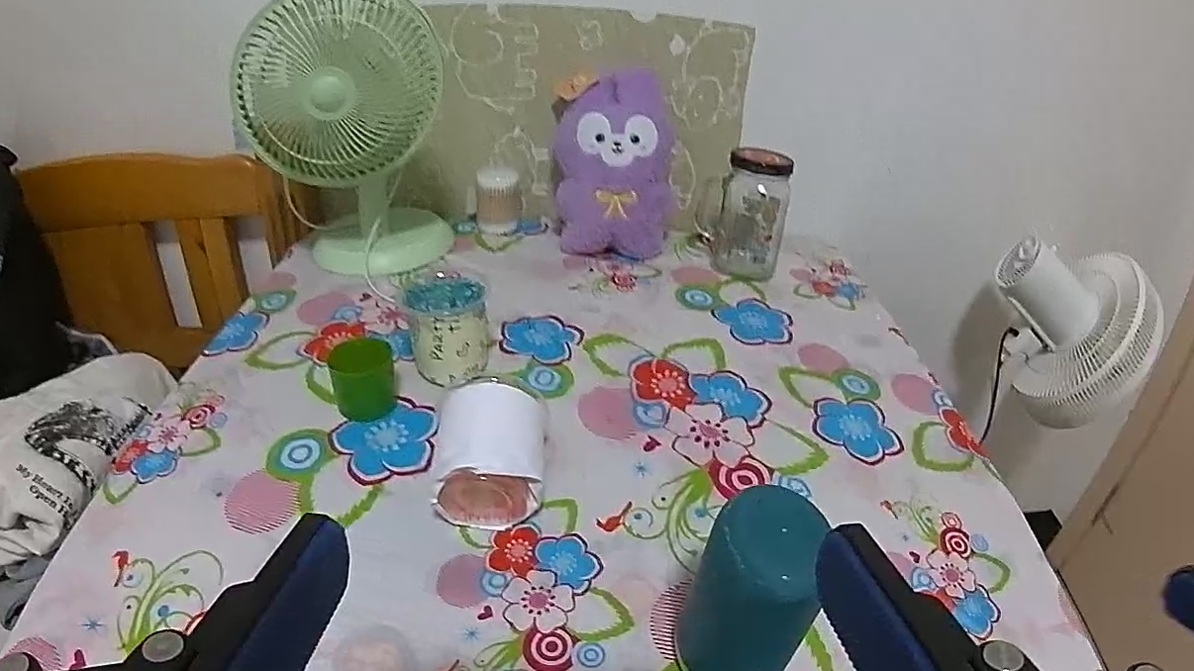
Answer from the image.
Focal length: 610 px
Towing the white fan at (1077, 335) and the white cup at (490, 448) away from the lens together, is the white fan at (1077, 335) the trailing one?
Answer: no
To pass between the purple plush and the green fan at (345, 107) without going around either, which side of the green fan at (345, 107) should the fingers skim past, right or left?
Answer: right
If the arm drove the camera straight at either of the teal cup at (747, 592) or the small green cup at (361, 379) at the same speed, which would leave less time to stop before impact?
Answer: the teal cup
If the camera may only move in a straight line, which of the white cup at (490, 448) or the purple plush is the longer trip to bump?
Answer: the purple plush
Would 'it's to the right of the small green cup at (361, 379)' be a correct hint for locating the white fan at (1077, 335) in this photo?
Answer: yes
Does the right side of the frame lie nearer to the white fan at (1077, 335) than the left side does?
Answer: yes
